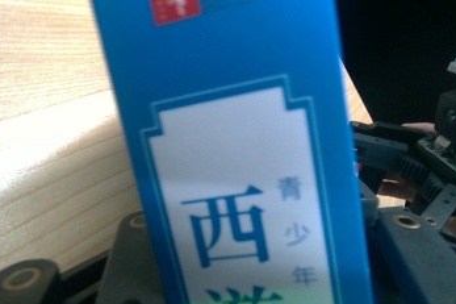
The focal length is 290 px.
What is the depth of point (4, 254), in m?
0.10
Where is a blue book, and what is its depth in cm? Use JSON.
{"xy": [225, 66], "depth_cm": 4.7}
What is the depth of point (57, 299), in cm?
6.4
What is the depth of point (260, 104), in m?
0.05
